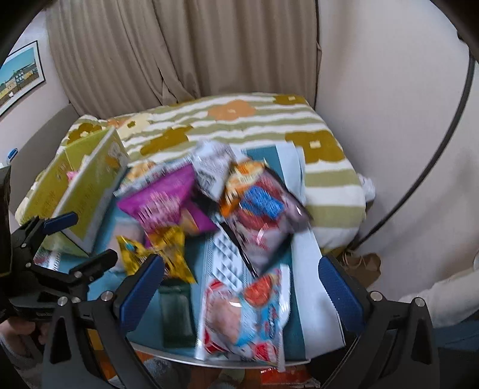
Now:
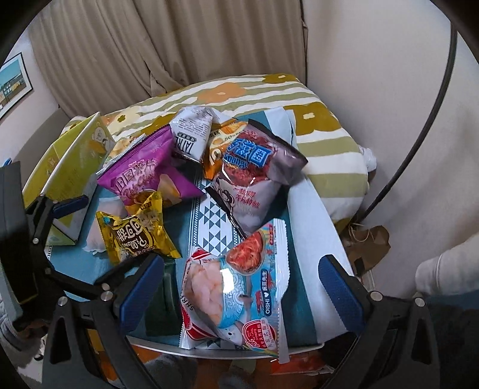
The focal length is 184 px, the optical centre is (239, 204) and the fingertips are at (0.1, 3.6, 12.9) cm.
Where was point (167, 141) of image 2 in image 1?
[190, 180]
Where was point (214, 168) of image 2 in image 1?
[230, 208]
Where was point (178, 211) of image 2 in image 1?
[193, 240]
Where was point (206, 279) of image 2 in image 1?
[228, 311]
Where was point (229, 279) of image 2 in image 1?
[245, 312]
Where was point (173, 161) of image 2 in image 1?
[191, 195]
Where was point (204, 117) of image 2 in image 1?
[224, 157]
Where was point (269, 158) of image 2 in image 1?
[282, 214]
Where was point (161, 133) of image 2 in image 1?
[184, 168]
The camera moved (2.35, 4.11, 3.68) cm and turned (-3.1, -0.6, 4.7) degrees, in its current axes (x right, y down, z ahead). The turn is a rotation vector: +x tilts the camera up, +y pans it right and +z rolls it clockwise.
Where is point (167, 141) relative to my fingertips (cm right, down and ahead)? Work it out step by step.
In image 1: (190, 180)
Lens distortion: too large to triangulate
Depth ~ 23.2 cm
Right of the camera ~ -9.9 cm
Down from the camera ~ -8.7 cm
From the fingertips = (right, down, depth) - fingertips = (-9.9, -8.7, 23.2) - (0.1, 3.6, 12.9) = (-10.0, -12.3, 10.3) cm
Between the fingers? no
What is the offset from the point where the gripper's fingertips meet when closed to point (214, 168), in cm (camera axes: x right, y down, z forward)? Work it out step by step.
In image 1: (230, 208)
Lens distortion: small
With the camera's turn undone = (230, 208) rotated by (3.1, 0.6, -4.7) degrees = (232, 199)
Shift in y = 199 - 168 = 31 px
Pixels from centre = 199 - 204 = -5 px
Depth = (focal length * move down - pixels from centre * move ahead) / shift = (184 * 4.11 - (-5) * 3.68) / 31 = (756.24 - (-18.4)) / 31 = 774.64 / 31 = 25.0 cm
Right of the camera = (x - centre x) * depth / focal length = (214 - 239) * 25.0 / 184 = -3.4 cm
Down from the camera = (y - centre y) * depth / focal length = (168 - 204) * 25.0 / 184 = -4.9 cm
From the fingertips = (right, down, depth) - fingertips = (-3.4, -4.9, 25.0) - (0.1, 3.6, 12.9) = (-3.5, -8.5, 12.1) cm
Between the fingers? no
